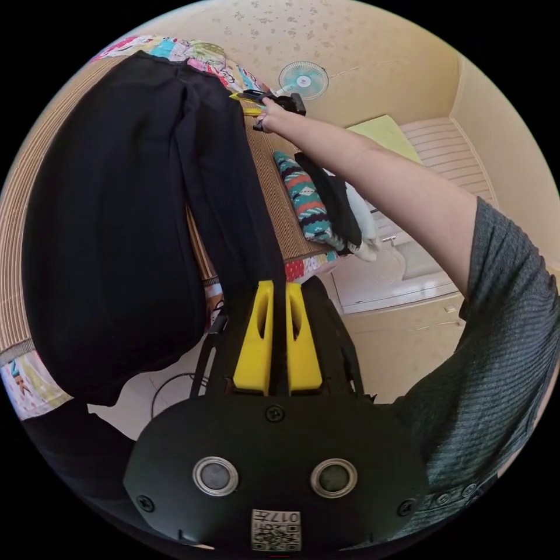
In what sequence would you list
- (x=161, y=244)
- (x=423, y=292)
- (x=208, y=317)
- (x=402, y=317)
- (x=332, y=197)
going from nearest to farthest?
(x=161, y=244) < (x=208, y=317) < (x=332, y=197) < (x=402, y=317) < (x=423, y=292)

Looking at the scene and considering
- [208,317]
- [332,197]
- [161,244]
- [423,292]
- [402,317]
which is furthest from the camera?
[423,292]

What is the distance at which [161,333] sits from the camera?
0.16 m

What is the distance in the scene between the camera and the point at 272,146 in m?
0.53

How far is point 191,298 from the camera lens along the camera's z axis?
188 millimetres

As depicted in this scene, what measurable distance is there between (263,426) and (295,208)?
22.71 inches

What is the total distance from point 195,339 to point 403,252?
2860mm

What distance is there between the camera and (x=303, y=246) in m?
0.51

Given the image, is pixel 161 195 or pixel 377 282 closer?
pixel 161 195

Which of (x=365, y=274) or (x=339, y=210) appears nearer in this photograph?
(x=339, y=210)

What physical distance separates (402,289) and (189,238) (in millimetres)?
2982

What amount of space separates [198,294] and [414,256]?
2.92m

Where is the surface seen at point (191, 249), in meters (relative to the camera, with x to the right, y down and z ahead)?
(-0.119, -0.048, 0.191)

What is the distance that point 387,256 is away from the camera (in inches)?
89.10

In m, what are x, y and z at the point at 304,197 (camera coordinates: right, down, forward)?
(0.071, -0.295, 0.500)

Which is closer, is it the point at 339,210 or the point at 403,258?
the point at 339,210

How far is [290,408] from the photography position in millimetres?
48

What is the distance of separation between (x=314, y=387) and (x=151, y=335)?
18.9 centimetres

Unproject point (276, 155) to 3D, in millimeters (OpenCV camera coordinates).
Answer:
(-23, -493, 505)

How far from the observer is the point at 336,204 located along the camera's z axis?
50.0cm

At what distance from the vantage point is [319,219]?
496mm

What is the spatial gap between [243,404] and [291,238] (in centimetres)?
44.6

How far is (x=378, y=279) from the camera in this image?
2449mm
